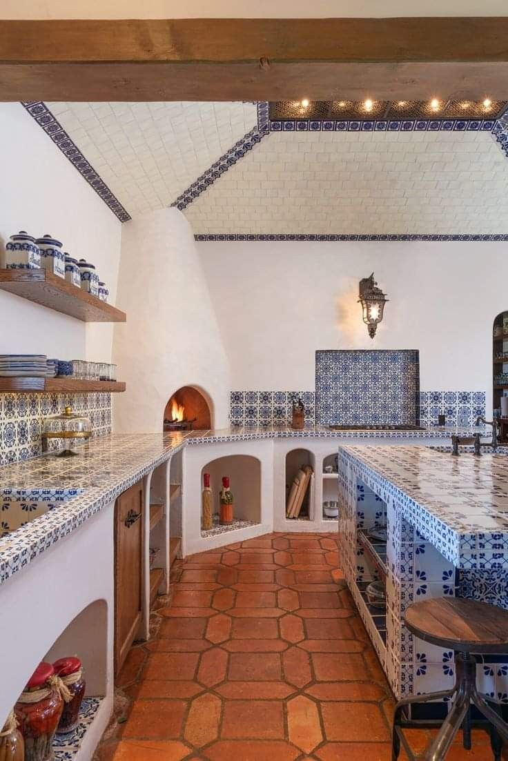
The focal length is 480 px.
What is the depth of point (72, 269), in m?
2.98
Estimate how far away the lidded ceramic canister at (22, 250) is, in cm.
244.5
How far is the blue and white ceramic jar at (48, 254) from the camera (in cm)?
267.2
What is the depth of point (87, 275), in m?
3.23
